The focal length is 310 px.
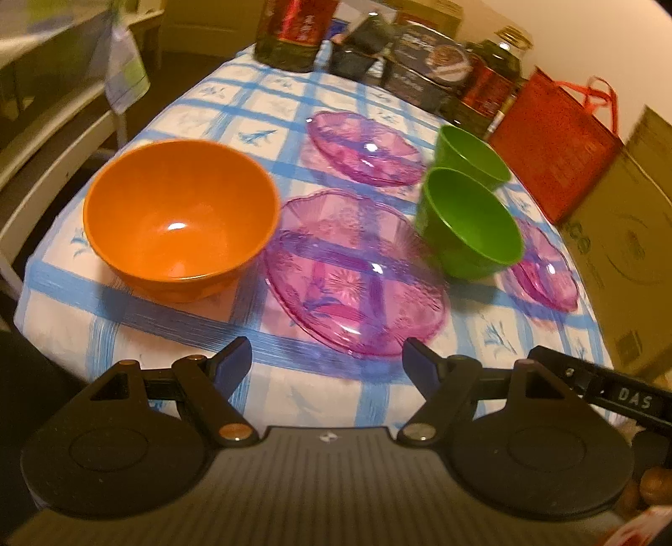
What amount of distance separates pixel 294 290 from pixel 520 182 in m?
0.706

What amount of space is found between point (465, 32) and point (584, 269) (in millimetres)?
1665

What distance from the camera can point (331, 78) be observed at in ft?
2.132

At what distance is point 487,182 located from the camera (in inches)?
16.79

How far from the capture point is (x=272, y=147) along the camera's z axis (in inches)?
15.77

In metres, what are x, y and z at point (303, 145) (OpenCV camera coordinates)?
(-0.034, -0.172, 0.426)

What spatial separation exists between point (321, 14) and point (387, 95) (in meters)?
0.264

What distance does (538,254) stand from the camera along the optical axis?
18.23 inches

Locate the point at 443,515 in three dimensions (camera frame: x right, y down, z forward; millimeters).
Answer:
(19, 40, 36)

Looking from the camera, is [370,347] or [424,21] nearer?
[370,347]

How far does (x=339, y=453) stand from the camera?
2.13 inches

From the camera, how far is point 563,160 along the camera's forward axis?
548 mm

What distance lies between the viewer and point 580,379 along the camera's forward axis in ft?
0.419

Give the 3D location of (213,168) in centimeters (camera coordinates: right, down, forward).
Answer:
(-10.2, -8.7, 25.7)

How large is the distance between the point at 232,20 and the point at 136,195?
2003mm

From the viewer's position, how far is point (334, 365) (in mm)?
246

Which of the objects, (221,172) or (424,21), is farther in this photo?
(424,21)

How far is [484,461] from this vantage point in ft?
0.151

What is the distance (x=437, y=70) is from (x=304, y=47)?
32.9 centimetres

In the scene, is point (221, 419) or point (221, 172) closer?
point (221, 419)

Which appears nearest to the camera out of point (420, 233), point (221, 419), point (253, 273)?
point (221, 419)

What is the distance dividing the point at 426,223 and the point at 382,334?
12.6cm

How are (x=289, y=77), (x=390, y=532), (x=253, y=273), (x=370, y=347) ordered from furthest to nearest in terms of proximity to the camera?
(x=289, y=77)
(x=253, y=273)
(x=370, y=347)
(x=390, y=532)
